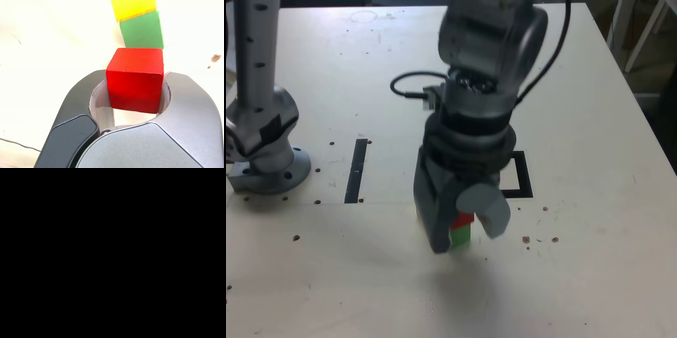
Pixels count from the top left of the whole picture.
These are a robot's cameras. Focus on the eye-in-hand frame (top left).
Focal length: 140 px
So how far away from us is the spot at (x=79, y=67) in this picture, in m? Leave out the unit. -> 0.226
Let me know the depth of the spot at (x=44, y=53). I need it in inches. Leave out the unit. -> 8.8
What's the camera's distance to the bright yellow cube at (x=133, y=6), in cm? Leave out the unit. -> 12.7
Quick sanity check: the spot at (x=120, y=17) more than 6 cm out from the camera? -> yep
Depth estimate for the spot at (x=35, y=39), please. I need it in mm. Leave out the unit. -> 212
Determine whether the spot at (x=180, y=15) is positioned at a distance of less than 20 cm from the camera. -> yep
